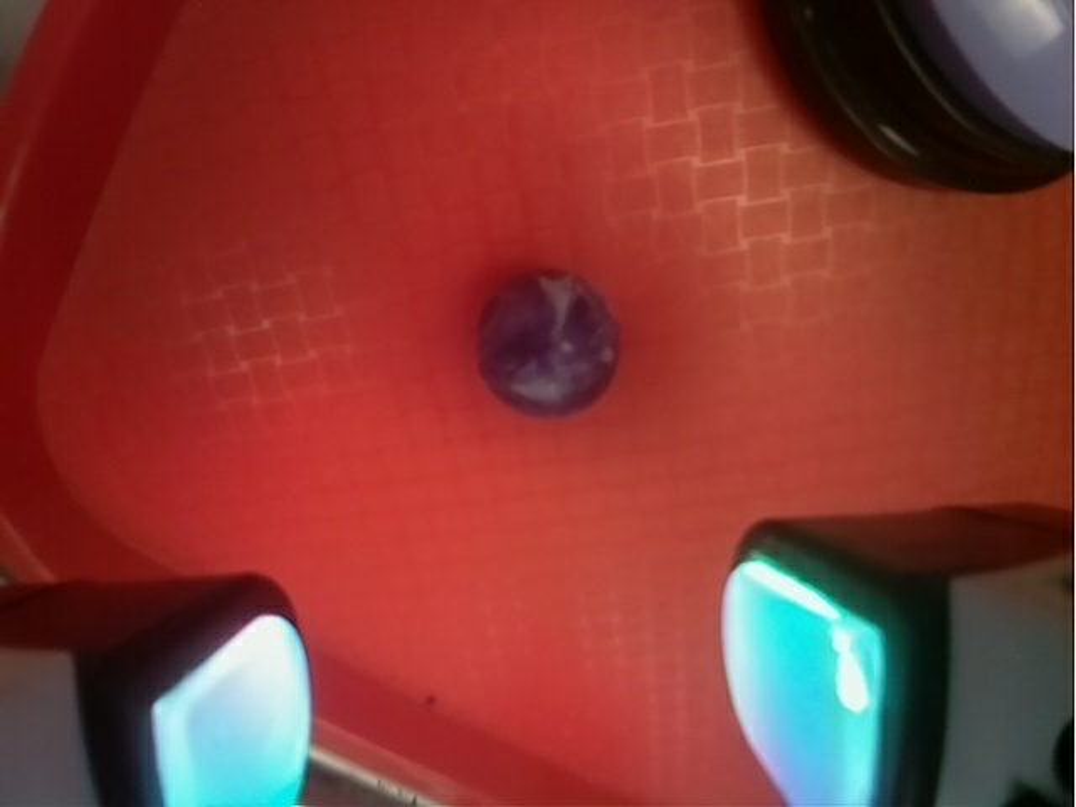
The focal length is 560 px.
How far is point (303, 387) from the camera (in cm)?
12.1
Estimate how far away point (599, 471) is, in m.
0.13
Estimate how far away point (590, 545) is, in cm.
13.4
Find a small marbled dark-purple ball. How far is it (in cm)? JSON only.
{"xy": [548, 343], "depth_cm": 9.5}
